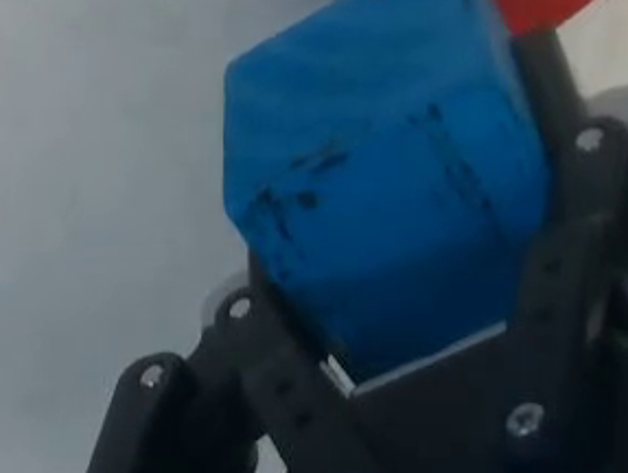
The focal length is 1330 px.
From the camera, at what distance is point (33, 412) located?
17.89 inches

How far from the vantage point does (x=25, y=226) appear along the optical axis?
0.41 meters

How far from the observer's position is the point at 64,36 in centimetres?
36.5

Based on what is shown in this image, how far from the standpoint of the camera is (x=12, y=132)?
385 mm

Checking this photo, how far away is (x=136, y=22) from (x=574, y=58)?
0.384 feet

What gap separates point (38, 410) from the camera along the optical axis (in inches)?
17.86

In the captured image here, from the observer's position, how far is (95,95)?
1.234ft

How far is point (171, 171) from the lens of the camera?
390 millimetres

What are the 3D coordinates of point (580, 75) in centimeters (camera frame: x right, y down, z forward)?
(7.1, -4.3, 36.5)

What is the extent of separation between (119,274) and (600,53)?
0.16m

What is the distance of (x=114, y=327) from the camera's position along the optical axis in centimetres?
42.9

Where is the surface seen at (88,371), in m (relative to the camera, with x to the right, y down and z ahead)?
(-0.076, 0.045, 0.441)
